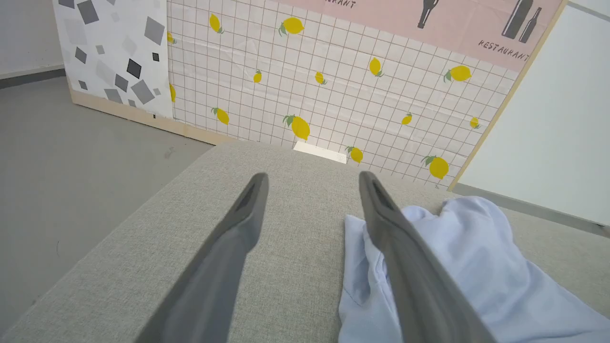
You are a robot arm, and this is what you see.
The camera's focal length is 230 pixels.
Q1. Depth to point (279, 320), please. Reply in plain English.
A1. Point (279, 320) sits 19.4 centimeters from the camera.

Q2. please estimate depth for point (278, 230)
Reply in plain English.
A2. Looking through the camera, point (278, 230) is about 27.4 centimeters away.

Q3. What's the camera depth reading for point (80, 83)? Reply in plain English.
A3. The depth at point (80, 83) is 98.5 centimeters.

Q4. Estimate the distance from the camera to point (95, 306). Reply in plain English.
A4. Point (95, 306) has a depth from the camera of 17.8 centimeters.

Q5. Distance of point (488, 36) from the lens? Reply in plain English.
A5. From where the picture was taken, point (488, 36) is about 67.6 centimeters away.

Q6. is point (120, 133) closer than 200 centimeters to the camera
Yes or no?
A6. Yes

